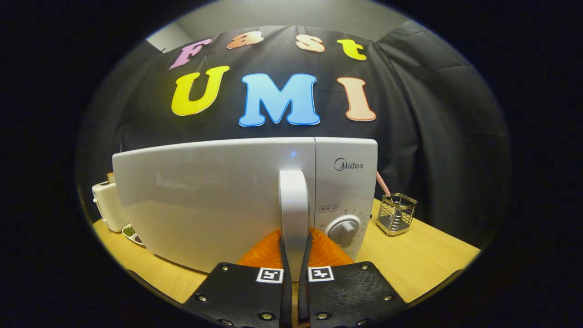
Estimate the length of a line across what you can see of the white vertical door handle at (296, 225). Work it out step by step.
True size: about 2.2 cm
Edge pixels: (280, 225), (308, 225)
Size in the image = 308 - 280 = 28 px
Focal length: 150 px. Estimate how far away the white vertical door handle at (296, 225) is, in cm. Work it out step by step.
Depth = focal length * true size / size in the image = 150 * 2.2 / 28 = 11.8 cm
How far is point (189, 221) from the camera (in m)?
0.127
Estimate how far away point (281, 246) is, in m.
0.105
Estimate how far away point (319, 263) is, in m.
0.079
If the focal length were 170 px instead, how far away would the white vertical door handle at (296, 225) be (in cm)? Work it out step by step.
Depth = focal length * true size / size in the image = 170 * 2.2 / 28 = 13.4 cm
